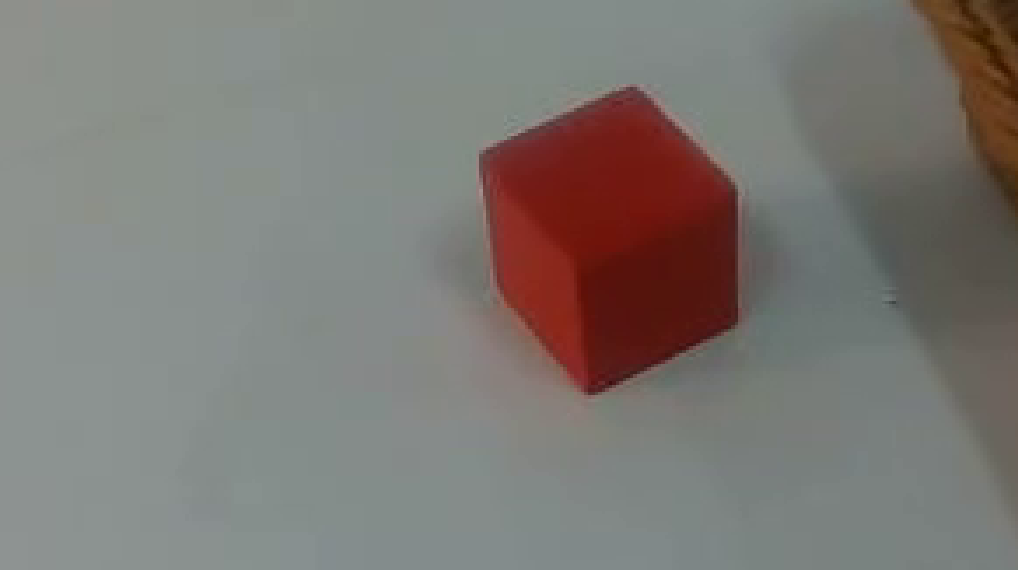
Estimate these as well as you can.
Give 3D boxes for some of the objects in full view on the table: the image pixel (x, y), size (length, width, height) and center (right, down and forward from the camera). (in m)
red cube: [613, 236]; [0.052, 0.050, 0.047]; [0.025, -0.006, 0.549] m

